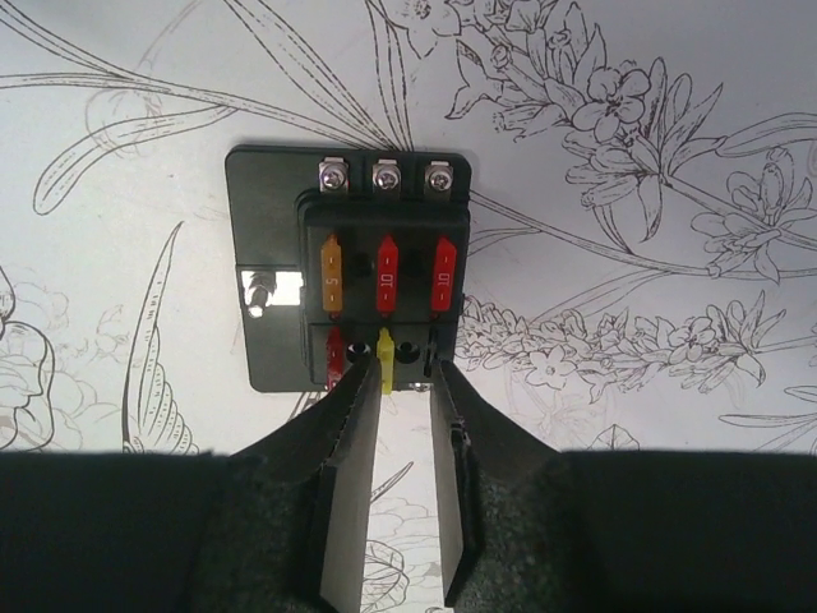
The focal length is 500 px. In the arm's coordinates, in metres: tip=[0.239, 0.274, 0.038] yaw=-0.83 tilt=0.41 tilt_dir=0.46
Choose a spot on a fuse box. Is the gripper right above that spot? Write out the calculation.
Fuse box: at (364, 229)
Where the gripper would land: (390, 351)
Offset right in the picture ≈ -0.006 m
Offset up in the picture ≈ 0.039 m
Picture right, in the arm's axes = (cos(yaw), sin(yaw)) = (cos(-0.83), sin(-0.83)) = (0.675, -0.738)
Picture up, in the arm's axes = (-sin(yaw), cos(yaw)) = (0.738, 0.675)
Move = offset right × picture right + offset up × picture up = -0.006 × (0.675, -0.738) + 0.039 × (0.738, 0.675) = (0.025, 0.031) m
New position = tip + move = (0.239, 0.274) + (0.025, 0.031) = (0.264, 0.305) m
Length of the move = √(0.025² + 0.031²) = 0.040 m
Lined up (within 0.02 m)? 0.040 ≥ 0.02, so no
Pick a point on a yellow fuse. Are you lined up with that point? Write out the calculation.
Yellow fuse: at (329, 252)
Where the gripper would land: (390, 351)
Offset right in the picture ≈ -0.016 m
Offset up in the picture ≈ 0.036 m
Picture right, in the arm's axes = (cos(yaw), sin(yaw)) = (cos(-0.83), sin(-0.83)) = (0.675, -0.738)
Picture up, in the arm's axes = (-sin(yaw), cos(yaw)) = (0.738, 0.675)
Move = offset right × picture right + offset up × picture up = -0.016 × (0.675, -0.738) + 0.036 × (0.738, 0.675) = (0.016, 0.036) m
New position = tip + move = (0.239, 0.274) + (0.016, 0.036) = (0.255, 0.310) m
Length of the move = √(0.016² + 0.036²) = 0.039 m
Lined up (within 0.02 m)? 0.039 ≥ 0.02, so no
